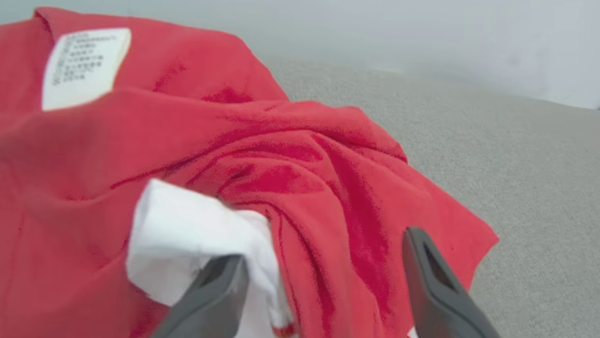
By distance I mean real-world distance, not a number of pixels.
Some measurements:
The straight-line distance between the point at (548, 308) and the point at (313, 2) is 47.8 centimeters.
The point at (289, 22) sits 56.8 centimeters from the camera.
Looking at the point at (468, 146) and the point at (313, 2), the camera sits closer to the point at (468, 146).
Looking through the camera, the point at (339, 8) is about 56.1 centimeters away.
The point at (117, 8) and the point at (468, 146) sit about 46.3 centimeters from each other.
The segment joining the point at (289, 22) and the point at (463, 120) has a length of 31.9 centimeters.
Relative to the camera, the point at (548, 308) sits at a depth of 23.7 centimeters.
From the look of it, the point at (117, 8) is 51.7 centimeters from the camera.
